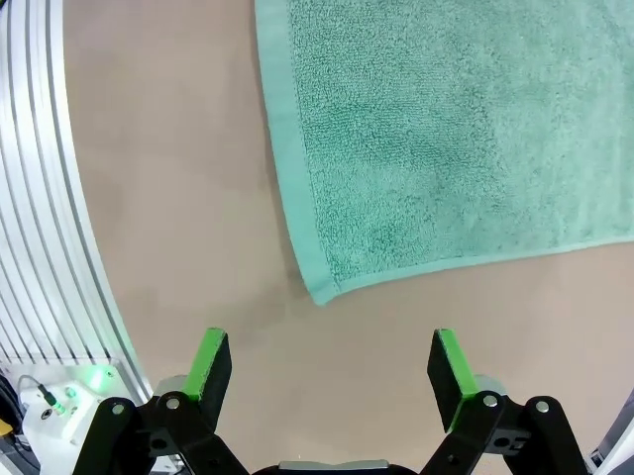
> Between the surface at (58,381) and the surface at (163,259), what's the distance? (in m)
0.356 m
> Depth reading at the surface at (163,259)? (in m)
0.202 m
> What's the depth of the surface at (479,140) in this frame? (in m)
0.193 m
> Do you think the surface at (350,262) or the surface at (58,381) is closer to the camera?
the surface at (350,262)
